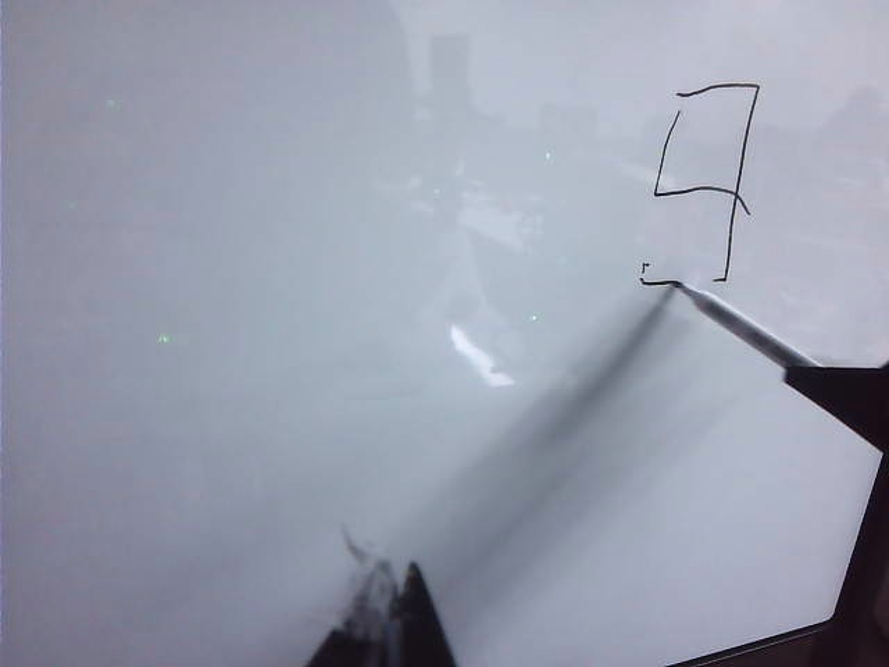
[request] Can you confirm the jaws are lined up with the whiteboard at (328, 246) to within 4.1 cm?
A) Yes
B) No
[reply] B
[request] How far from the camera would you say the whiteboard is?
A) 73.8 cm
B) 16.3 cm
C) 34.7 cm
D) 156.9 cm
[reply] C
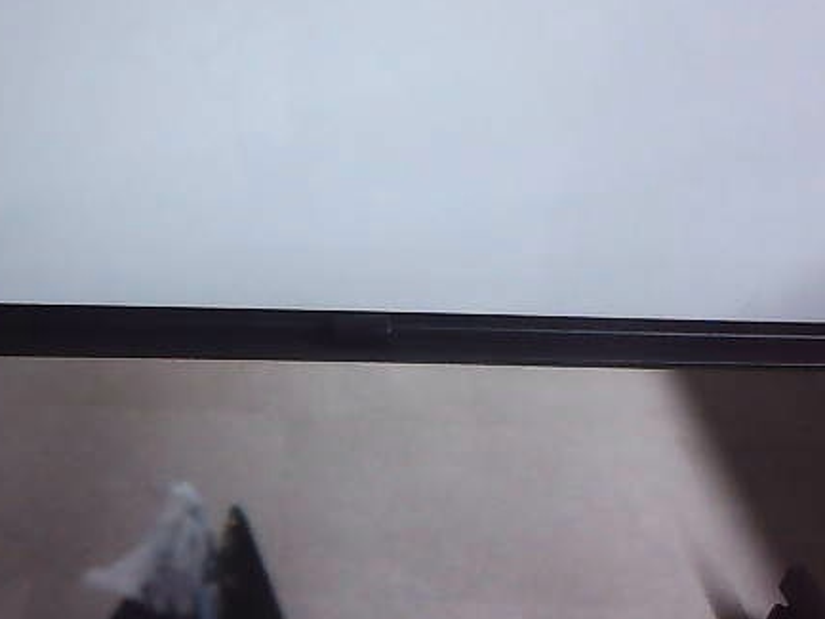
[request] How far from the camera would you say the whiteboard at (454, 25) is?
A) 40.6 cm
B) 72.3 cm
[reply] A
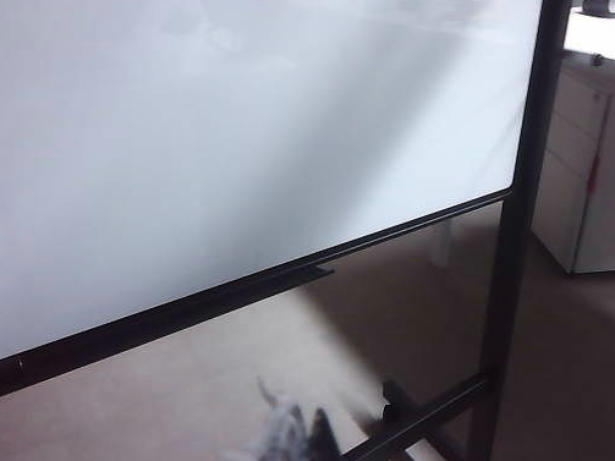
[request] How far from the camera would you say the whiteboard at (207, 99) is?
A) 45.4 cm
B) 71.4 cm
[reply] A
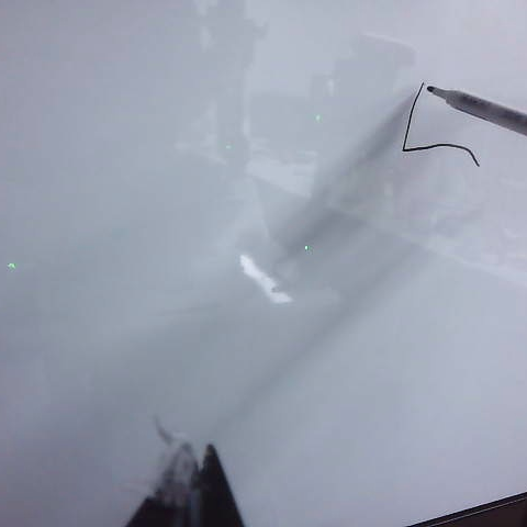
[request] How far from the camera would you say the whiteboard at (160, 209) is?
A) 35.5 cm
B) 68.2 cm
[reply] A
